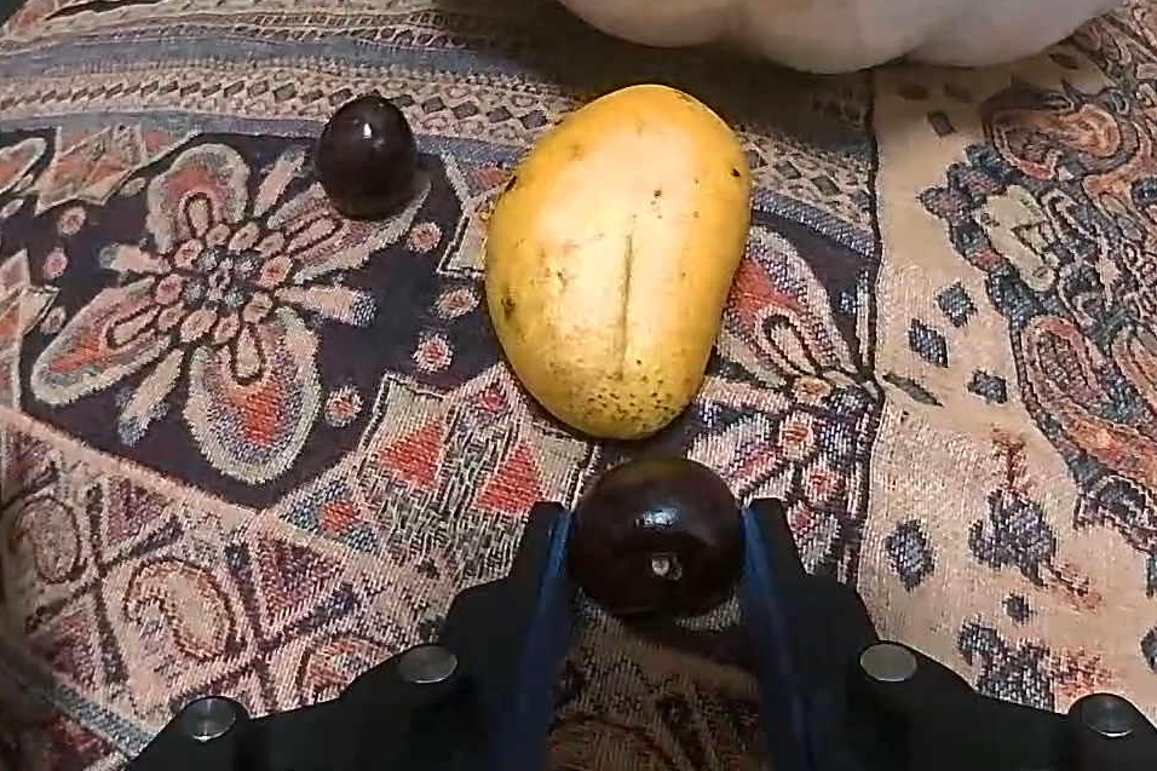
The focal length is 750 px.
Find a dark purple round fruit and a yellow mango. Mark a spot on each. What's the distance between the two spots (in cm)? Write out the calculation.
Dark purple round fruit: pixel (658, 533), depth ≈ 10.8 cm
Yellow mango: pixel (619, 228), depth ≈ 13.2 cm
Difference in the image plane ≈ 4.8 cm
Depth difference = 13.2 - 10.8 = 2.4 cm
Total distance = sqrt(difference in the image plane^2 + depth difference^2) = sqrt(4.8^2 + 2.4^2) = 5.4 cm
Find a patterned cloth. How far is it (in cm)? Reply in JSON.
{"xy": [1049, 363], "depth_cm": 15.2}
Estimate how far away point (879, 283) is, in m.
0.163
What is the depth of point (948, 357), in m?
0.153
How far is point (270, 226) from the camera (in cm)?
17.0
